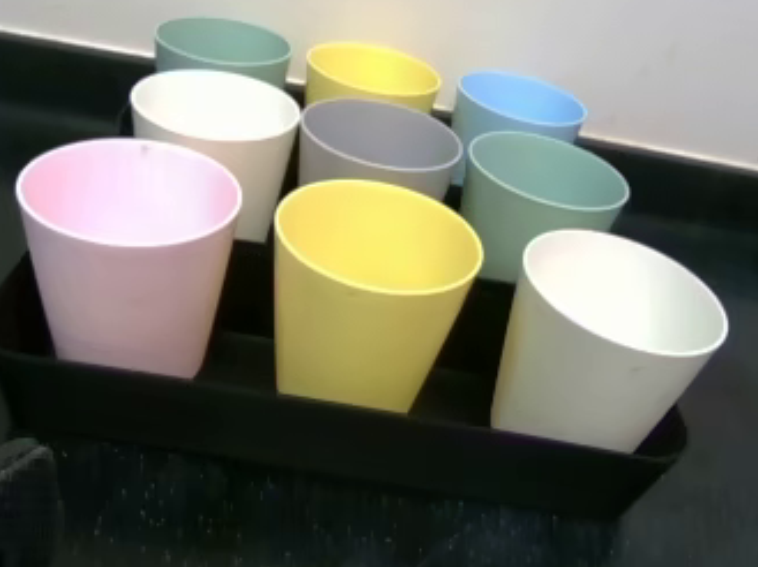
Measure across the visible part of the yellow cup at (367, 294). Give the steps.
Real size ≈ 6.7 cm
Edge pixels: (274, 279), (458, 309)
Apparent size = sqrt((458 - 274)^2 + (309 - 279)^2) = 186 px
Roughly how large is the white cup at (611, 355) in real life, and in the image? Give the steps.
Real size ≈ 7.9 cm
Edge pixels: (594, 445), (634, 242)
Apparent size = sqrt((634 - 594)^2 + (445 - 242)^2) = 207 px
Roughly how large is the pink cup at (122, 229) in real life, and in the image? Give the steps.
Real size ≈ 8.8 cm
Edge pixels: (102, 362), (137, 141)
Apparent size = sqrt((137 - 102)^2 + (362 - 141)^2) = 224 px
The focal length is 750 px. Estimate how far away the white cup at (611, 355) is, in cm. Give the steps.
Distance from the camera = focal length * real size / apparent size = 750 * 7.9 / 207 = 28.6 cm
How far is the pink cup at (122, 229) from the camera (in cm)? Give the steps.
Distance from the camera = focal length * real size / apparent size = 750 * 8.8 / 224 = 29.5 cm
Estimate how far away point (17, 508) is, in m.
0.09
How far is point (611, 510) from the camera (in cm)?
29.3
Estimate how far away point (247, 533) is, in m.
0.26
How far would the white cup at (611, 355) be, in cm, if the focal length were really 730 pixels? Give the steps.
Distance from the camera = focal length * real size / apparent size = 730 * 7.9 / 207 = 27.9 cm
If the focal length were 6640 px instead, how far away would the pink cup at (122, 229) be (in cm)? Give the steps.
Distance from the camera = focal length * real size / apparent size = 6640 * 8.8 / 224 = 260.9 cm
